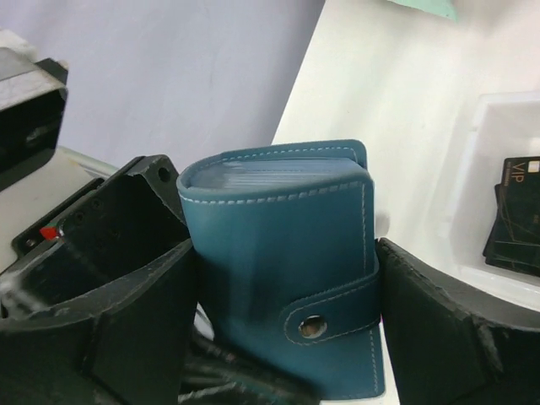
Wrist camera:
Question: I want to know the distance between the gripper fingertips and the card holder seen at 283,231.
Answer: 1.6 in.

